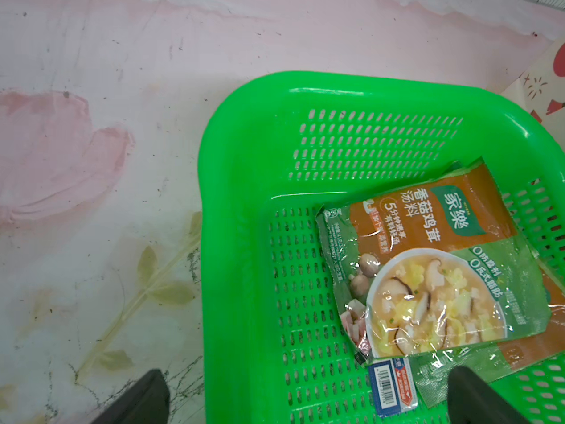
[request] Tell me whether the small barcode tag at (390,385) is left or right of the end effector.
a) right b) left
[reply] a
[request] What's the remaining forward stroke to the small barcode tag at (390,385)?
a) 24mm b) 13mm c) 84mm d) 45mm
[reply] c
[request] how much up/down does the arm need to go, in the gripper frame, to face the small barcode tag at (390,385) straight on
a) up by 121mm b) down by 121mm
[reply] b
